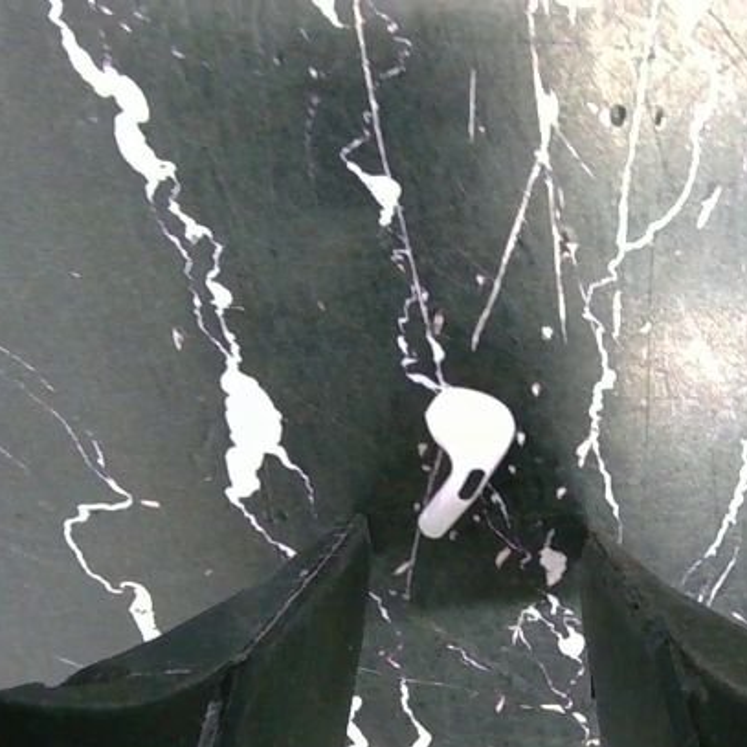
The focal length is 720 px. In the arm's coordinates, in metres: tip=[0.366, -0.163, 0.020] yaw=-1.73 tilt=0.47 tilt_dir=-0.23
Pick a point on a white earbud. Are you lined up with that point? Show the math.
White earbud: pixel (470, 423)
Going straight down, the gripper lands at: (471, 530)
Offset right in the picture ≈ -0.001 m
Offset up in the picture ≈ 0.024 m
Picture right, in the arm's axes = (cos(yaw), sin(yaw)) = (cos(-1.73), sin(-1.73)) = (-0.159, -0.987)
Picture up, in the arm's axes = (-sin(yaw), cos(yaw)) = (0.987, -0.159)
Move = offset right × picture right + offset up × picture up = -0.001 × (-0.159, -0.987) + 0.024 × (0.987, -0.159) = (0.024, -0.003) m
Goal = tip + move = (0.366, -0.163) + (0.024, -0.003) = (0.390, -0.166) m
Distance to move = √(0.024² + (-0.003)²) = 0.024 m
Lined up (within 0.02 m)? 0.024 ≥ 0.02, so no
